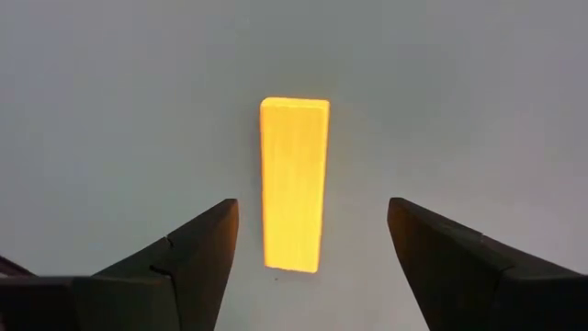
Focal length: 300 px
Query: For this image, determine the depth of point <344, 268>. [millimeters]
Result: Roughly 174 millimeters.
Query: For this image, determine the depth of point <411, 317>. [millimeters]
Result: Roughly 182 millimeters.
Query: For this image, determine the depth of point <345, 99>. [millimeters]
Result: Roughly 135 millimeters.
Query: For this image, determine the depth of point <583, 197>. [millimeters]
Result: Roughly 135 millimeters.
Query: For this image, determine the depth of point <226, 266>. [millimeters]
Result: Roughly 91 millimeters.
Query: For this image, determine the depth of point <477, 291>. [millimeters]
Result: Roughly 66 millimeters.
